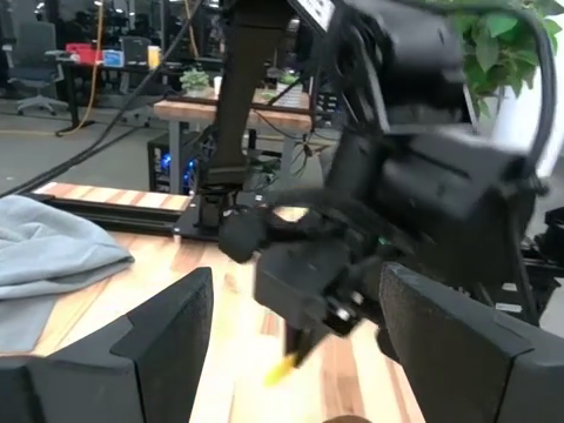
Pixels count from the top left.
Query: Depth estimate for the surface at (x=222, y=95), please.
Result: About 50.0 centimeters from the camera.
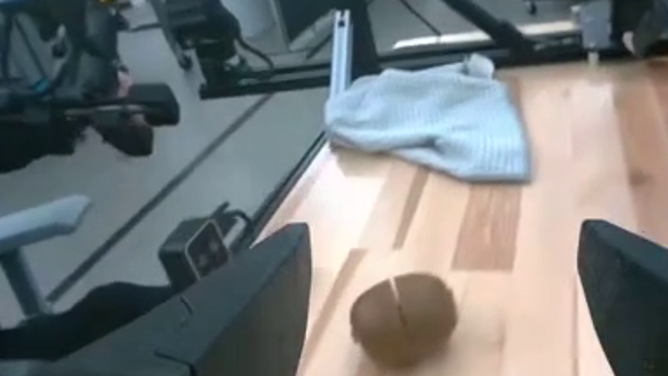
Query: Depth estimate for the surface at (x=640, y=196), please.
Result: About 43.2 centimeters from the camera.
